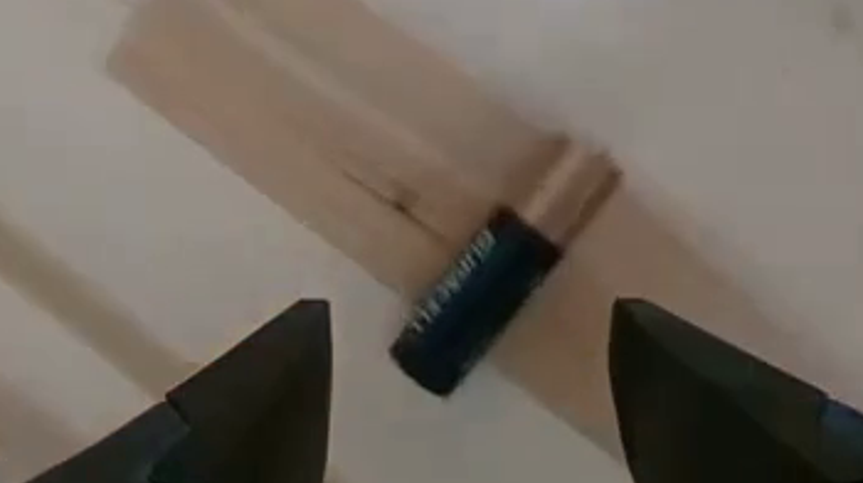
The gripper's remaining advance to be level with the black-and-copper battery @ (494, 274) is 2.5 centimetres.
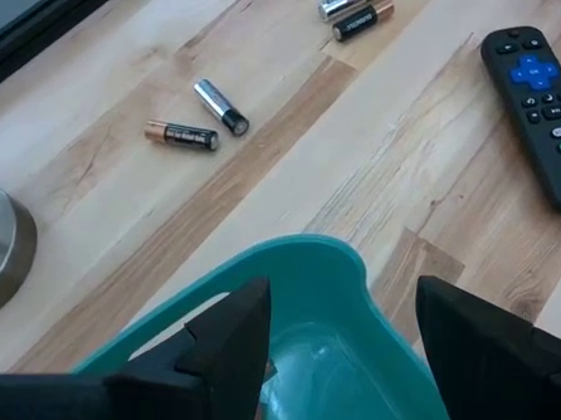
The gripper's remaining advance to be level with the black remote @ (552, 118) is 15.1 centimetres.
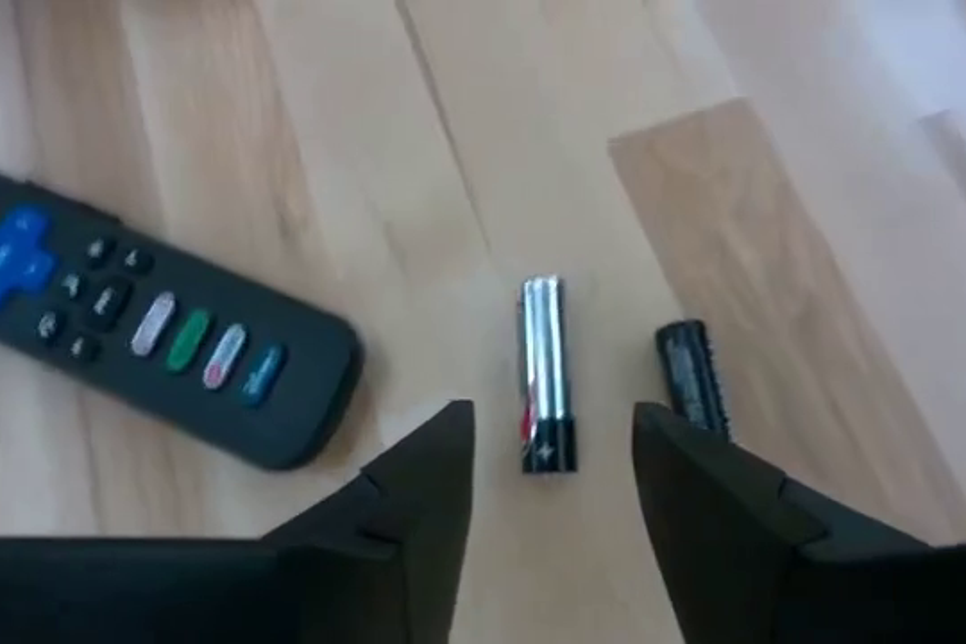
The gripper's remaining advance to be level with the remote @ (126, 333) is 3.5 centimetres.
